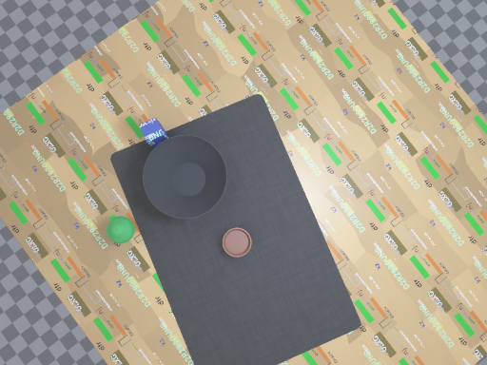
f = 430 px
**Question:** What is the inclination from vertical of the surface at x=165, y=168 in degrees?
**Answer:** about 41 deg

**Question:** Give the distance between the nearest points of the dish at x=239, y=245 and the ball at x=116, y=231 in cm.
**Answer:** about 19.5 cm

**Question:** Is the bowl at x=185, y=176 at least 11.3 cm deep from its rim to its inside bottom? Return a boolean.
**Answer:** false

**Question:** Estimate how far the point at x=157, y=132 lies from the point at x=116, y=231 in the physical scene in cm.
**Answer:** about 22.8 cm

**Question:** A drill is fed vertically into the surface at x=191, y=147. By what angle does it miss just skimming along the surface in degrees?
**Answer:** about 36 deg

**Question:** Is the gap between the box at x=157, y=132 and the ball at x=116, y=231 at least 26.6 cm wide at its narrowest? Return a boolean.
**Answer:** false

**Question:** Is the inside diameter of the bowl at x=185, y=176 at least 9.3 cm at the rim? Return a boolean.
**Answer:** true

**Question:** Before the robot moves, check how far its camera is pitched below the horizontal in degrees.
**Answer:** about 86 deg

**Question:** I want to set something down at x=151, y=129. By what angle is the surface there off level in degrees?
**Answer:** about 0 deg

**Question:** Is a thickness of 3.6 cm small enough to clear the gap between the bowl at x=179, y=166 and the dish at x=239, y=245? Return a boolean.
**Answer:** true

